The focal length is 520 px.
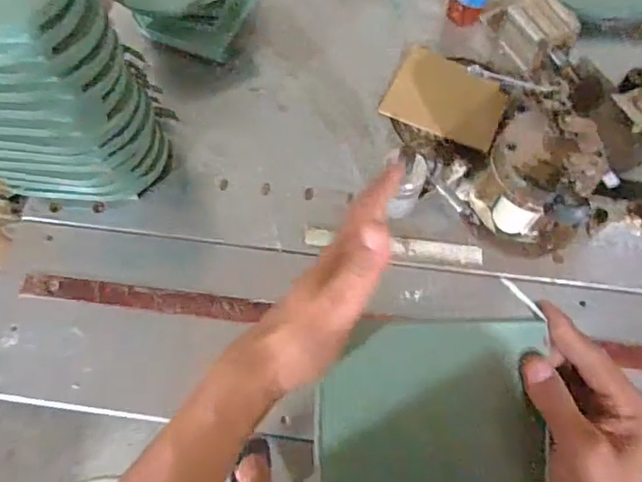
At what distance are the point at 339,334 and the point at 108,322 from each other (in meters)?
0.44

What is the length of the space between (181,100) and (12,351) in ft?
1.35

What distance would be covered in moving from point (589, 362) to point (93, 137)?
0.51 m

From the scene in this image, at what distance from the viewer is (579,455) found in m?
0.31

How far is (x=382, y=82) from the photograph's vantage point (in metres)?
0.78

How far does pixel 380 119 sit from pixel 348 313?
520 millimetres

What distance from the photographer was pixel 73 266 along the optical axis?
0.70 metres

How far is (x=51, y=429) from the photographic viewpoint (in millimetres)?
1497

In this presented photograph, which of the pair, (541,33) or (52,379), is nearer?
(52,379)

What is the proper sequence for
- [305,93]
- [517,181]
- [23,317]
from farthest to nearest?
[305,93] > [23,317] > [517,181]

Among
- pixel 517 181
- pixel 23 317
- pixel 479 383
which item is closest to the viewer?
pixel 479 383

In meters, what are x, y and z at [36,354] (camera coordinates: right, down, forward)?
(-0.343, 0.132, 0.646)

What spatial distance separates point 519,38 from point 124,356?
0.71m

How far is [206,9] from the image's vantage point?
0.72 meters

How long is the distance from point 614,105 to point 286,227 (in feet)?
1.50

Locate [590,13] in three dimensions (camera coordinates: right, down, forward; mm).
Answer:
(455, -386, 832)

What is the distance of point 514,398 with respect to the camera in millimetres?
338

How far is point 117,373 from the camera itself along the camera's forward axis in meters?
0.63

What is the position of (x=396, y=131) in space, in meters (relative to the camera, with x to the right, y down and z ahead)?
(0.110, -0.162, 0.738)

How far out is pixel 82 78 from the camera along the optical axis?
19.93 inches

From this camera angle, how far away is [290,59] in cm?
78.3

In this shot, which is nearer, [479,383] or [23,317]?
[479,383]
